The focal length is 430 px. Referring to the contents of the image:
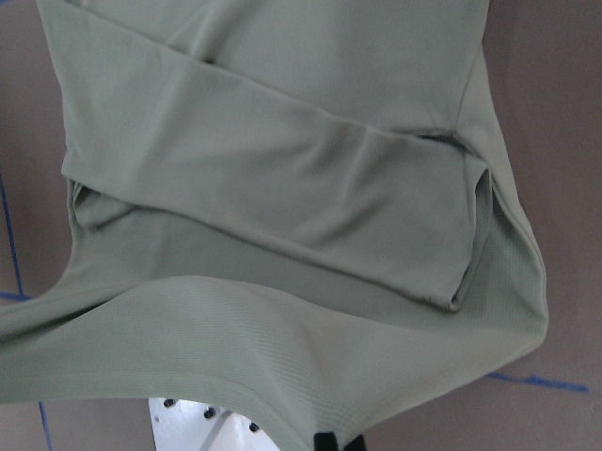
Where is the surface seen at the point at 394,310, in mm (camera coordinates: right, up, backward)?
(77, -72, -361)

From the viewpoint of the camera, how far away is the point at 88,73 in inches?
18.91

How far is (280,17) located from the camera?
1.191 ft

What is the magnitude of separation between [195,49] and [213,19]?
3.3 centimetres

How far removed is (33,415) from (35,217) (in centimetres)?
28.6

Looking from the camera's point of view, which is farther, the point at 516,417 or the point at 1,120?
the point at 1,120

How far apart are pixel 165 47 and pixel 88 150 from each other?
0.160 metres

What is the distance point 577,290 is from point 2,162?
0.676m

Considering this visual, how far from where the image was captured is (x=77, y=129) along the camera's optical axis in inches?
19.89

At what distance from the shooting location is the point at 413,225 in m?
0.346

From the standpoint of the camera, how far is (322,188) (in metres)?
0.373

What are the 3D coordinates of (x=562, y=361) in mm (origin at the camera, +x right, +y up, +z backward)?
(187, -99, -312)

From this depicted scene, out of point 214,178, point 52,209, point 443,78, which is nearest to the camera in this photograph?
point 443,78

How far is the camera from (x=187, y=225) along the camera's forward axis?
0.449 metres

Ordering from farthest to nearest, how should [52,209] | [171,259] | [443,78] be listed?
[52,209], [171,259], [443,78]

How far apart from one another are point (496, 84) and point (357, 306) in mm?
203

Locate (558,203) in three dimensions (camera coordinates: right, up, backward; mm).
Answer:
(175, 14, -297)

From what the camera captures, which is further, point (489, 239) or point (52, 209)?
point (52, 209)

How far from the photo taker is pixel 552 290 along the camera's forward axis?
12.11 inches

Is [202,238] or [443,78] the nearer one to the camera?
[443,78]

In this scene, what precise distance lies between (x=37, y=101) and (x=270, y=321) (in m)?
0.488

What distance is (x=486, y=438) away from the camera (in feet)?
1.133

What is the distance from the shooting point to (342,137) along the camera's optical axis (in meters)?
0.355
